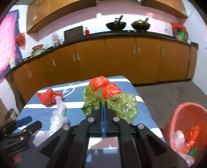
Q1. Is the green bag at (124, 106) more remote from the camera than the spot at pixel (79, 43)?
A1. No

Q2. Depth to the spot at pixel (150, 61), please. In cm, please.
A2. Looks like 88.5 centimeters.

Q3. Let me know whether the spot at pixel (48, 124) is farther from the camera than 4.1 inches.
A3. Yes

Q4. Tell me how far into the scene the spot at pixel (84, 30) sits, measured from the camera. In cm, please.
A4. Around 116.0 centimeters.

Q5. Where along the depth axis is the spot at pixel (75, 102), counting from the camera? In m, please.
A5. The spot at pixel (75, 102) sits about 0.267 meters away.

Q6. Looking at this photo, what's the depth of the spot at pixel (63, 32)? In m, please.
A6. It's roughly 1.233 meters from the lens.

